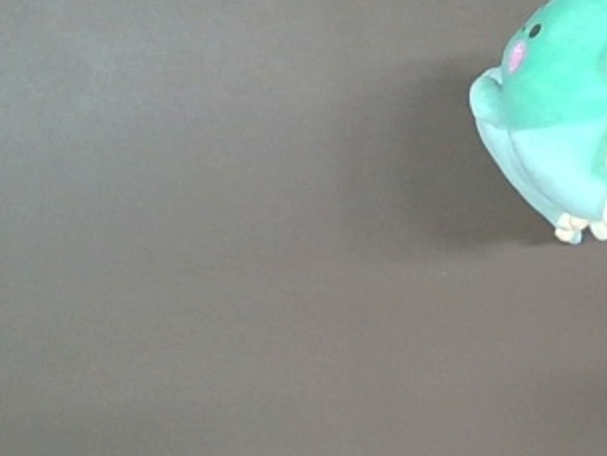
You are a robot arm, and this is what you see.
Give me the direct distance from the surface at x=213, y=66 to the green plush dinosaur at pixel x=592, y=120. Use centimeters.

29.9

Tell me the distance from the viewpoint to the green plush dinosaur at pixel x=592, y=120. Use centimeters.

36.4

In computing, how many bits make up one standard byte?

Eight bits

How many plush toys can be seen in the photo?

There is one plush toy in view.

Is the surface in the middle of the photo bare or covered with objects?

It is bare.

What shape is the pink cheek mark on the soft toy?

The pink cheek mark is oval.

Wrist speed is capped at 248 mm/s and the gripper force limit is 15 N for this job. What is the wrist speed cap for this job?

248 mm/s

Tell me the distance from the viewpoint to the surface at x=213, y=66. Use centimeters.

57.3

